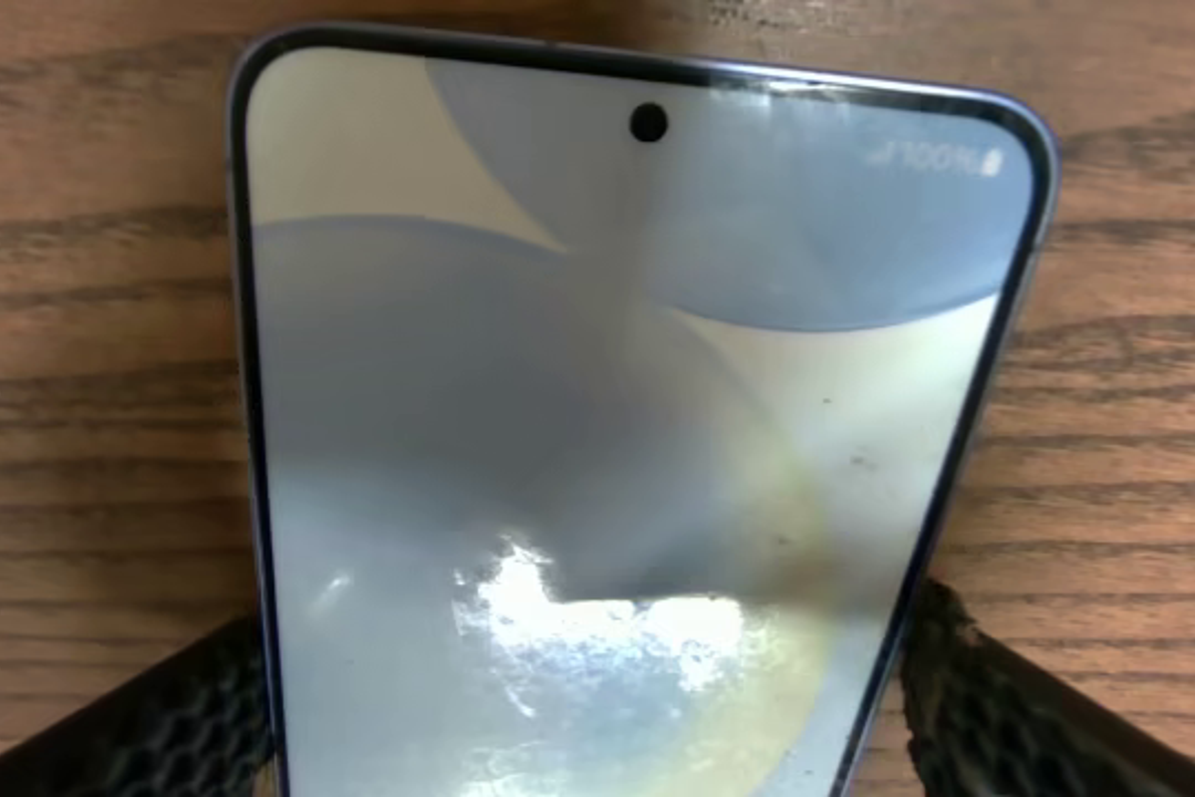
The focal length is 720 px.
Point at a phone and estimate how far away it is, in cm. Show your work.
Position in the image: (634, 275)
Opposite edges: (246, 410), (979, 410)
Size in the image = 979 - 246 = 733 px
Actual size ≈ 7.5 cm
Depth = focal length * actual size / size in the image = 720 * 7.5 / 733 = 7.4 cm
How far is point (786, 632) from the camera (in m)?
0.083
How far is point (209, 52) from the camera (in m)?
0.068
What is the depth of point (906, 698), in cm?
9.1
